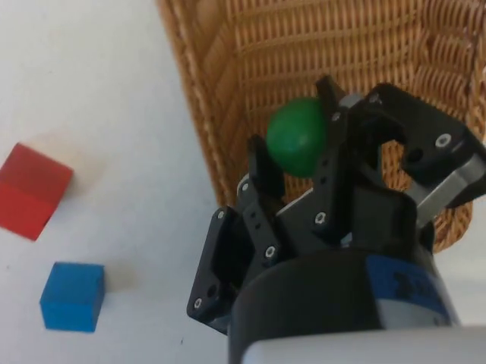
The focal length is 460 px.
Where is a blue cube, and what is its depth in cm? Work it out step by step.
Location: (73, 295)
Edges: (70, 329), (75, 263)
Size in pixels = √((75 − 70)² + (329 − 263)²) = 66 px
Physical size ≈ 6.6 cm
Depth = focal length × physical size ÷ size in pixels = 460 × 6.6 ÷ 66 = 46.0 cm
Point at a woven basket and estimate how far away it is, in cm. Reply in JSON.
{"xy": [250, 56], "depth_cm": 32.3}
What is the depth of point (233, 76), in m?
0.323
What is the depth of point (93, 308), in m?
0.454
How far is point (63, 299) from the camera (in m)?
0.449
